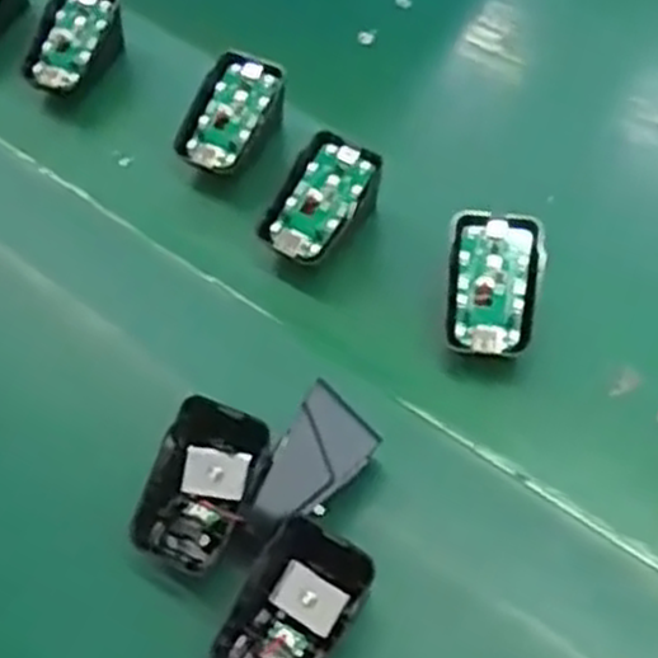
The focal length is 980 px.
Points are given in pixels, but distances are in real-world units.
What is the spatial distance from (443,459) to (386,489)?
0.105ft

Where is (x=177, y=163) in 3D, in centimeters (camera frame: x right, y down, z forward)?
(-8.8, -9.6, 56.4)

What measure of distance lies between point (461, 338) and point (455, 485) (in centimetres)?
7.1

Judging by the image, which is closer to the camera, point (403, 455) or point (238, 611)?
point (238, 611)

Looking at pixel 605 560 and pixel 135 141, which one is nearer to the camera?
pixel 605 560

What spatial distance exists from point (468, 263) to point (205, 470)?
6.30 inches

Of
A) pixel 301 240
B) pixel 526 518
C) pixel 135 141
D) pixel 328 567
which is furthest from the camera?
pixel 135 141

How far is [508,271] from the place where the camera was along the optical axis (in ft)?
1.541

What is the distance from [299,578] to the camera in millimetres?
397

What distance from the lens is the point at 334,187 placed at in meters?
0.503

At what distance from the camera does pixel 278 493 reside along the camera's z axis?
1.307 ft

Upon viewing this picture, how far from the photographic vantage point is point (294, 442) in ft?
1.307

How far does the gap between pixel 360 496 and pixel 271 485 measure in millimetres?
50

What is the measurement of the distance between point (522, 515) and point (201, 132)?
0.271m

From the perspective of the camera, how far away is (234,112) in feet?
1.771

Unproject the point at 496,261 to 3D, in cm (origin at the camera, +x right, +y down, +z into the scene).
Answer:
(8.1, -3.3, 47.2)

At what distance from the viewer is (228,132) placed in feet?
1.765

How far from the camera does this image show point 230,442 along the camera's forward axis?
420 mm

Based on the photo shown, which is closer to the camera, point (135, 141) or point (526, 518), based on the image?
point (526, 518)

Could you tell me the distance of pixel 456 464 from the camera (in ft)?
1.452

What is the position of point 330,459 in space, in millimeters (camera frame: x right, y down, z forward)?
(1, 54, 405)

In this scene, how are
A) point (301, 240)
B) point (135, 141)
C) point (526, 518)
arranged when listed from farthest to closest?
point (135, 141), point (301, 240), point (526, 518)
